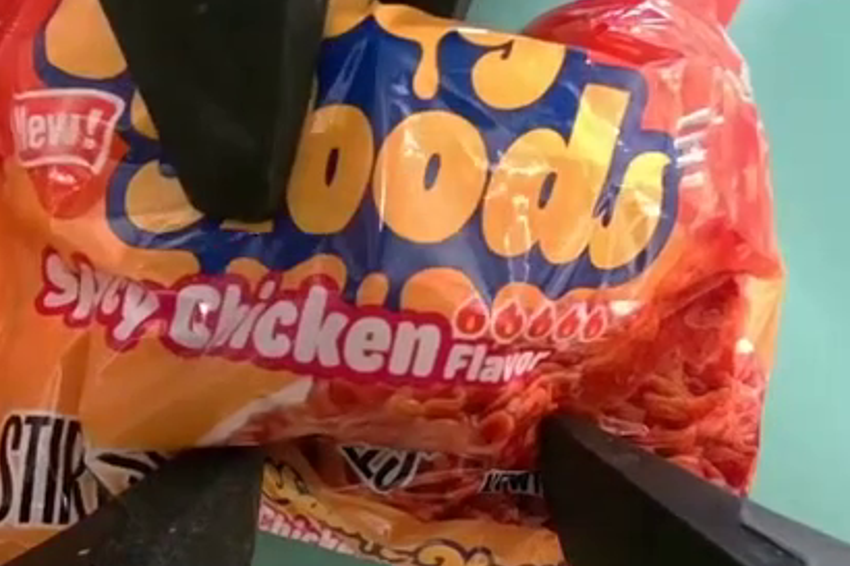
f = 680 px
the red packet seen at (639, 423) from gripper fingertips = 3.4 centimetres
